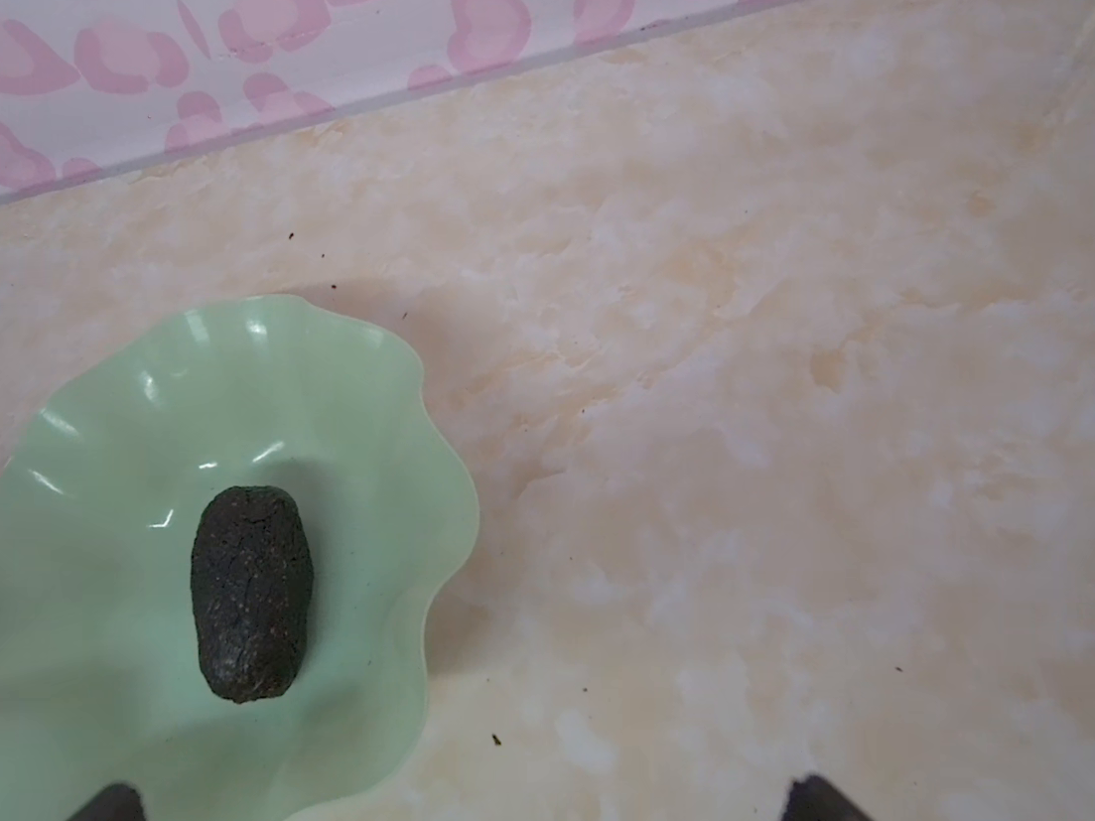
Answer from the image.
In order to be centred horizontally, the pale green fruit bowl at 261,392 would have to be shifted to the right.
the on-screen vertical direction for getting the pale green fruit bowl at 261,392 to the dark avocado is down
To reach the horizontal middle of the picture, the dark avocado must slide right.
